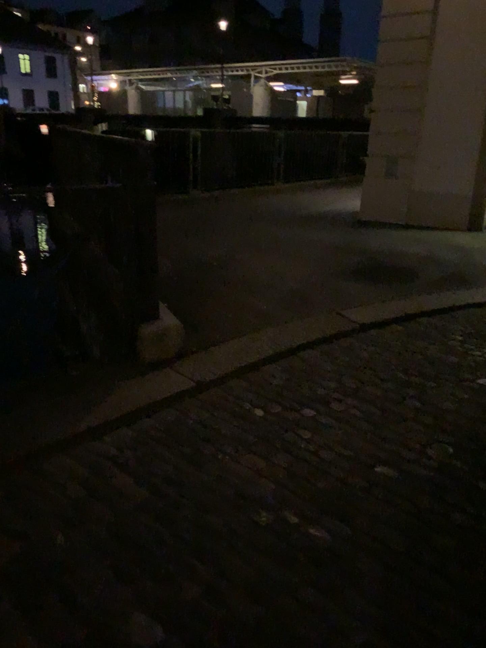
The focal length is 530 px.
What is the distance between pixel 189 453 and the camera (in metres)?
2.34

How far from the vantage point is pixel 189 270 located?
475 centimetres

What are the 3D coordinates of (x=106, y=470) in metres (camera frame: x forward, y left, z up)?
(2.21, 0.56, -0.64)

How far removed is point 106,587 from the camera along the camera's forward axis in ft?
5.36

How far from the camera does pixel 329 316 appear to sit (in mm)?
3918

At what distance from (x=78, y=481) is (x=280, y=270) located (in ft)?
10.1

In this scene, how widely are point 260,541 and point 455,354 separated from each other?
1998mm

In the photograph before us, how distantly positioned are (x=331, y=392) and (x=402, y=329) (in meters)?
1.10

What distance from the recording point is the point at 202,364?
3133 millimetres

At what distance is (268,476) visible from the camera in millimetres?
2172

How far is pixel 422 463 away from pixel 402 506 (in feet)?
1.04

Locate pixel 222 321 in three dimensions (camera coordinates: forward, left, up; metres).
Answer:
(3.73, 0.13, -0.03)

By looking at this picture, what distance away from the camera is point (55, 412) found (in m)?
2.57

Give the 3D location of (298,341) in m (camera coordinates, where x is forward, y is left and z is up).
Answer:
(3.51, -0.37, -0.16)

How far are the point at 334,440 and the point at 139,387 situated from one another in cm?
106

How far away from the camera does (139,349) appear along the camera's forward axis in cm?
307

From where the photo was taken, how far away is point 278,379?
119 inches
